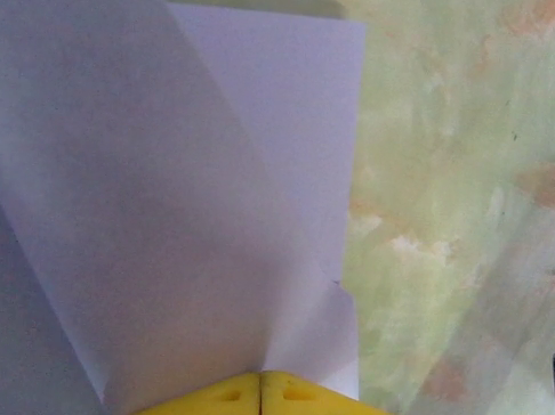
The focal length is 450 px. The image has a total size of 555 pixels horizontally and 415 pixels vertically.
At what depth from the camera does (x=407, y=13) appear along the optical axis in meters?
0.102

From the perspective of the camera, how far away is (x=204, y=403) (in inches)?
2.88

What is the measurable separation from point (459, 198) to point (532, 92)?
0.185 feet

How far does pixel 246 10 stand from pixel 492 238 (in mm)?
136

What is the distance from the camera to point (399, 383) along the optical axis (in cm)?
14.0

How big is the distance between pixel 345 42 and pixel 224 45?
0.030m

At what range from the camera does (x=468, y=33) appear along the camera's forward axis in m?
0.124

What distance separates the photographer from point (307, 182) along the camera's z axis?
8.9 cm

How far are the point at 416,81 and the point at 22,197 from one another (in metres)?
0.091

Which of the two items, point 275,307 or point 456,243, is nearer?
point 275,307

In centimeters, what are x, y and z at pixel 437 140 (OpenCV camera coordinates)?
(4.3, -1.8, 12.4)

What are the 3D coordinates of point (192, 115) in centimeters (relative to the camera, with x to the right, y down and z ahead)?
(-1.3, -1.4, 6.7)

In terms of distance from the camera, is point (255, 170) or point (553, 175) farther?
point (553, 175)

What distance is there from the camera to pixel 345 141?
9.6 centimetres

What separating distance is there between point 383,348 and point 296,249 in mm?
57

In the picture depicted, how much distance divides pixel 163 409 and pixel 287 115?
0.054 meters

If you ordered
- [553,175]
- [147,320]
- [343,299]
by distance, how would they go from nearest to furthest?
[147,320] → [343,299] → [553,175]

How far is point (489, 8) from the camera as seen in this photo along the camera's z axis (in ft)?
0.422

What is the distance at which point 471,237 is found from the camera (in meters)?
0.154

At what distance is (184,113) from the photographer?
6.6 cm

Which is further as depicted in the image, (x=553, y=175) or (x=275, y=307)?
(x=553, y=175)

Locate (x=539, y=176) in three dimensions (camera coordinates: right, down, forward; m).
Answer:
(0.108, -0.013, 0.190)

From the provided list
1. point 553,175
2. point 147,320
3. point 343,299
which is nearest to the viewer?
point 147,320
